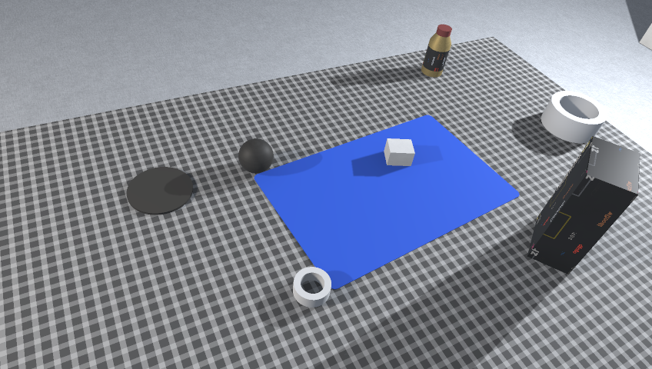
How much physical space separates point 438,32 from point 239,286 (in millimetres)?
669

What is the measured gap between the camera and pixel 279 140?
2.731ft

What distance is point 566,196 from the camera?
63.2 cm

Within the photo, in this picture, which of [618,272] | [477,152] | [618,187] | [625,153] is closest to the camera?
[618,187]

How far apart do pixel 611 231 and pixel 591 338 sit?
0.724ft

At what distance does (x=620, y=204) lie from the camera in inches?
22.96

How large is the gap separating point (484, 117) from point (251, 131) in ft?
1.54

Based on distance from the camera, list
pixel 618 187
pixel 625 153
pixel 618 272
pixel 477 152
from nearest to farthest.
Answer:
1. pixel 618 187
2. pixel 625 153
3. pixel 618 272
4. pixel 477 152

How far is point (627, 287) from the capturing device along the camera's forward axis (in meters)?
0.69

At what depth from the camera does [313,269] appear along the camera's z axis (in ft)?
2.06

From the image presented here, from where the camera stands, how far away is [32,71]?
1936 mm

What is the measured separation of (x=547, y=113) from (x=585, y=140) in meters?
0.09

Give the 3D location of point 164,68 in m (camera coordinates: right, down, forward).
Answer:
(-0.712, -0.509, 2.048)

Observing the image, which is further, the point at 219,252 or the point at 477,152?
the point at 477,152

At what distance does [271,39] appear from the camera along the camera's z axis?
231.3 centimetres

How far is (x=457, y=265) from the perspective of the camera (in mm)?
683

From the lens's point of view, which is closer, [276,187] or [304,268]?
[304,268]

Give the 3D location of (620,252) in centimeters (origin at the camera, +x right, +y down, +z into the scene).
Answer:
(46.5, 10.7, 73.4)

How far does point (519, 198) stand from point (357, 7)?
7.008ft

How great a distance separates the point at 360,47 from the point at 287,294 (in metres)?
1.94

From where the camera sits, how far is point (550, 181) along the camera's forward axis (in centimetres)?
83.1

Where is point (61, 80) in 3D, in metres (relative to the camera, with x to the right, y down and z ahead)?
(-1.091, -0.429, 1.917)

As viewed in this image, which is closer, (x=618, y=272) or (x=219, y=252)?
(x=219, y=252)
